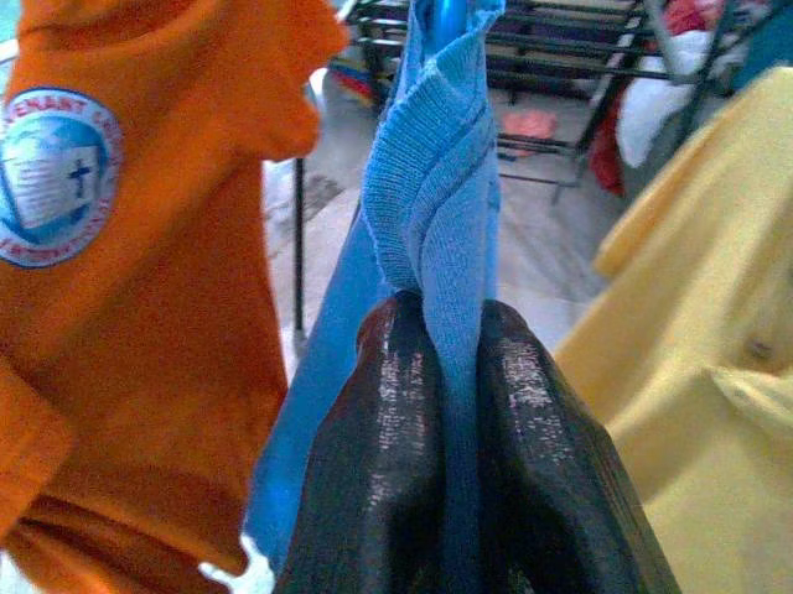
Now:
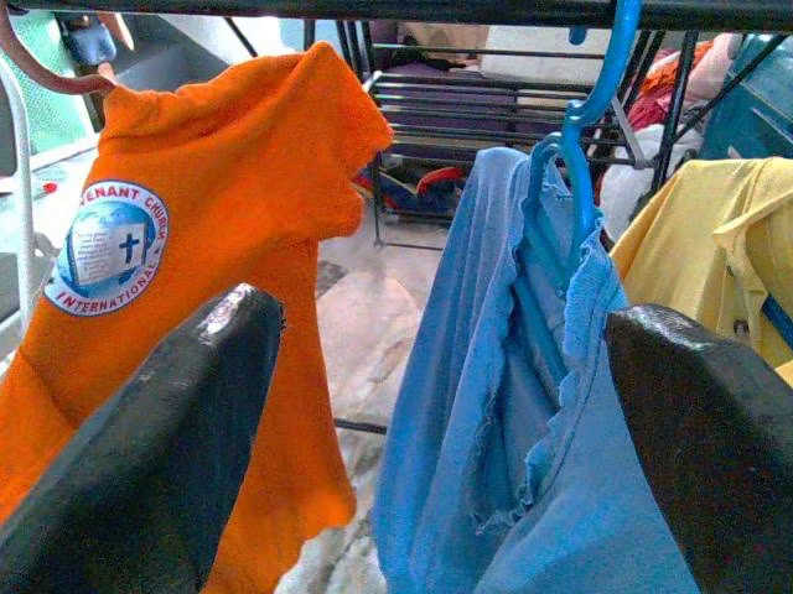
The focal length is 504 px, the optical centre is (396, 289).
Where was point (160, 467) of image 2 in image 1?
on the gripper
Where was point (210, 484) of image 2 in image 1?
on the gripper
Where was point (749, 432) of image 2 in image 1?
on the gripper
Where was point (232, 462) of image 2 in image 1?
on the gripper
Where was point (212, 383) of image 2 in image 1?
on the gripper
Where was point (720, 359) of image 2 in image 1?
on the gripper
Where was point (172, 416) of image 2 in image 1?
on the gripper
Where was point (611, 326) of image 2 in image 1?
on the gripper
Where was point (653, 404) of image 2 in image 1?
on the gripper
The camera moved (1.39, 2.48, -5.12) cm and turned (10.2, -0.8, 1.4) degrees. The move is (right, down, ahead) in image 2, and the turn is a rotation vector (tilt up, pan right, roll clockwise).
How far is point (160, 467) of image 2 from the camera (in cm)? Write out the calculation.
In image 1: it moves with the camera, so can't triangulate
Estimated depth ≈ 5.8 cm
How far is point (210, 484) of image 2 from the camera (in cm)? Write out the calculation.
In image 1: it moves with the camera, so can't triangulate
Estimated depth ≈ 6.9 cm
